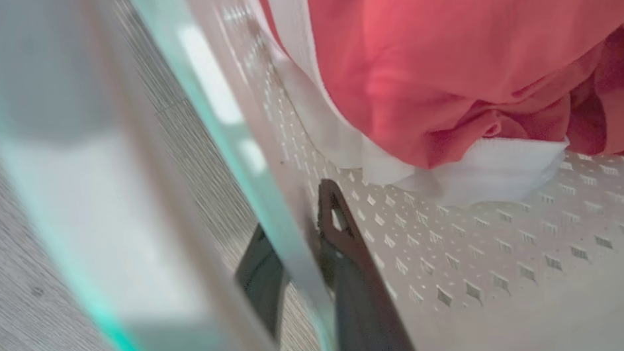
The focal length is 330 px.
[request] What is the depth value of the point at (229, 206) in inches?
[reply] 11.2 inches
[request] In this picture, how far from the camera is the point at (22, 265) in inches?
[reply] 10.6 inches
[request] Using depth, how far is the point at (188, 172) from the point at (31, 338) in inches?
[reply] 9.0 inches
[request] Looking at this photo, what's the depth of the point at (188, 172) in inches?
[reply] 10.4 inches
